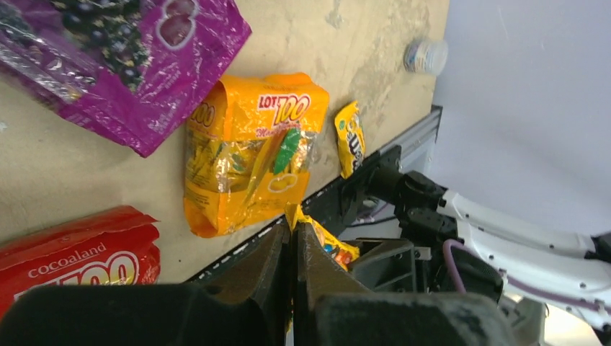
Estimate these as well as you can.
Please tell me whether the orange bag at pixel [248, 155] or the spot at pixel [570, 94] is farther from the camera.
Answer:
As for the orange bag at pixel [248, 155] and the spot at pixel [570, 94], the farther away is the spot at pixel [570, 94].
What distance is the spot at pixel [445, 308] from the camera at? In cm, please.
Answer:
The distance from the camera to the spot at pixel [445, 308] is 3.2 centimeters.
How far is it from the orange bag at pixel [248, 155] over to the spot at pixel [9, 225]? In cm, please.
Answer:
Taking depth into account, the orange bag at pixel [248, 155] and the spot at pixel [9, 225] are 18.2 centimeters apart.
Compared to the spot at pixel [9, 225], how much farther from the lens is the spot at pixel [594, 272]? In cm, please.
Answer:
The extra depth of the spot at pixel [594, 272] over the spot at pixel [9, 225] is 13.0 centimeters.
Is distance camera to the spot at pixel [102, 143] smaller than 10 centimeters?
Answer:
No.
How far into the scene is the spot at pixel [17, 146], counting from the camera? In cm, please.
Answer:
In camera coordinates, the spot at pixel [17, 146] has a depth of 21.1 centimeters.
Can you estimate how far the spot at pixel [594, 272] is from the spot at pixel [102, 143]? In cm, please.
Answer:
The distance of the spot at pixel [102, 143] from the spot at pixel [594, 272] is about 52.6 centimeters.
